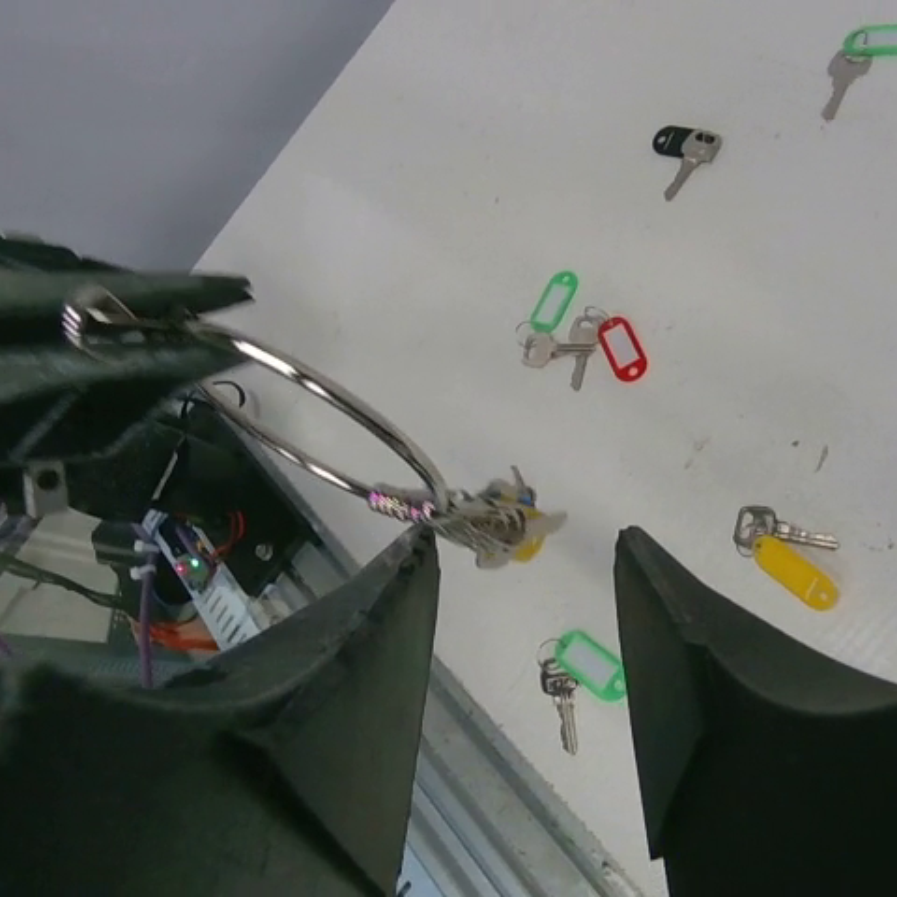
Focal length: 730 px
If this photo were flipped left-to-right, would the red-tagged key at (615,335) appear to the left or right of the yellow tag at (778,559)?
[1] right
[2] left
[1]
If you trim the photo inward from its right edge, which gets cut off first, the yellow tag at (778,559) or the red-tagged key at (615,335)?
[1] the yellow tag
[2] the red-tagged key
[1]
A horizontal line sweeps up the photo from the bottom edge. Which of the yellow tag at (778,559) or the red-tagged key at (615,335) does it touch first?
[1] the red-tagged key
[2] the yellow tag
[2]
